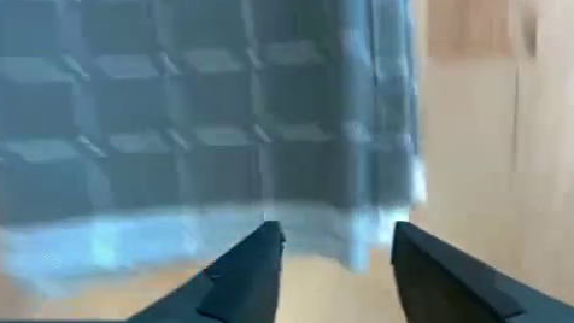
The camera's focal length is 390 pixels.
Roughly how far is the point at (x=461, y=66) from the point at (x=280, y=321) in the actual scene? Approximately 0.143 meters
Tell me how far it is between the point at (x=27, y=303) and the point at (x=525, y=172). Approximately 0.244 meters
How far away does the point at (x=525, y=172) sit from the point where this was shot? Approximately 0.168 meters
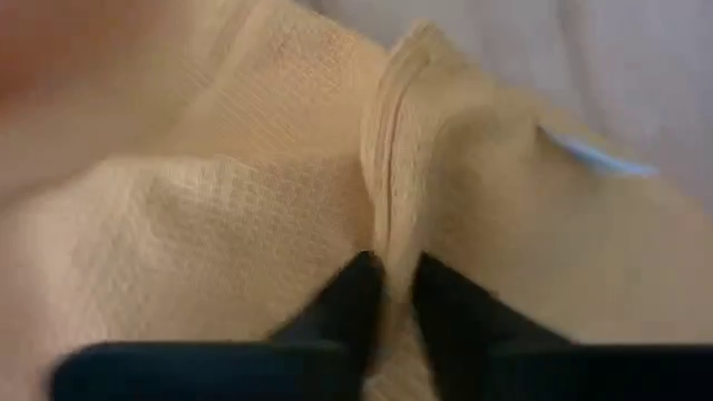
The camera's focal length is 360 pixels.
Roughly how far is the point at (x=564, y=290) from the point at (x=221, y=224) in the actual scene? Approximately 0.127 meters
Tell me how far it is between the point at (x=143, y=127) and the point at (x=599, y=182). Approximately 0.189 meters
How far away does the point at (x=500, y=61) sit from the point where this was shot? Approximately 0.154 meters
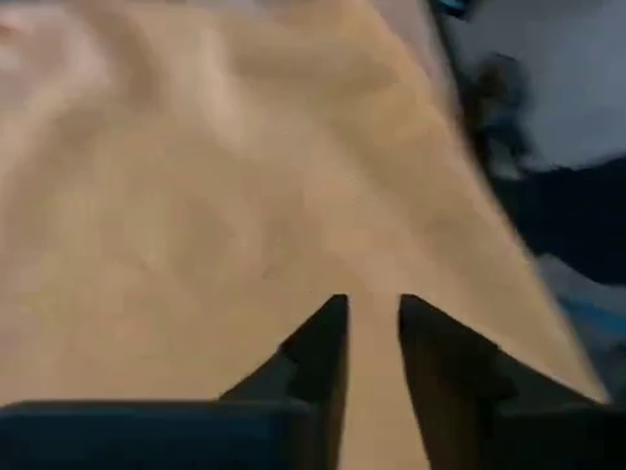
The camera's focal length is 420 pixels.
Roughly how far is the point at (x=38, y=84) from the point at (x=403, y=95) in the actual scene? Approximately 0.258 meters
Tell me how far it is between the point at (x=412, y=93) and the point at (x=228, y=208). Approximately 0.188 meters
How far away does the point at (x=403, y=95) sit from the point where this was shot? Approximately 0.345 meters
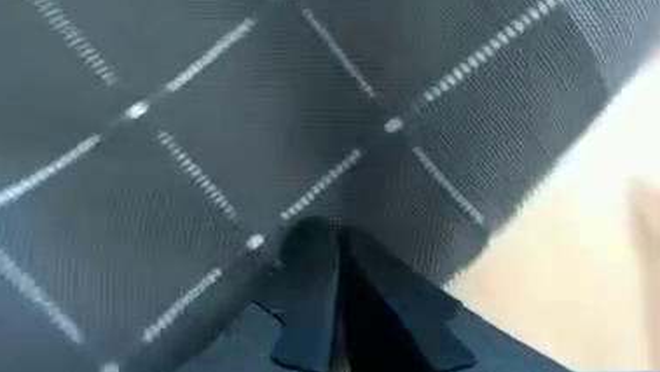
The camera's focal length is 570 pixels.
Roughly how far is the point at (x=247, y=255) from the point at (x=386, y=49) in the actual scene? Approximately 0.047 meters
Tell me how far it is between the point at (x=149, y=60) and the point at (x=503, y=124). Approximately 0.069 meters
How far away does the point at (x=386, y=49) sit from the point where this was shot? Approximately 0.107 meters
